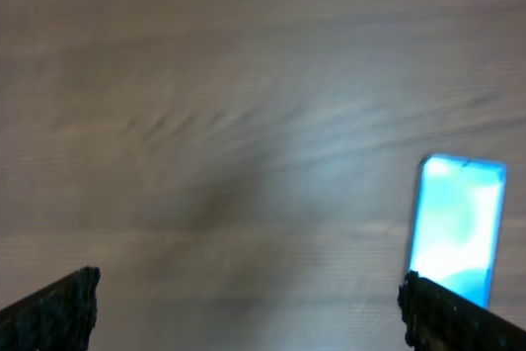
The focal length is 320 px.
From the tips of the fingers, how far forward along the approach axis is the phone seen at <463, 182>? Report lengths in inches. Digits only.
7.9

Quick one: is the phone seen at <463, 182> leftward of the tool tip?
No

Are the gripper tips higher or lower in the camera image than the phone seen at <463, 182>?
Lower

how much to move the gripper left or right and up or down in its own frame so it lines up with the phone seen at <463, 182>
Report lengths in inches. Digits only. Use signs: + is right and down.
[7.9, 2.6]

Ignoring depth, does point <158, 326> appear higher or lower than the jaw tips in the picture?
Lower

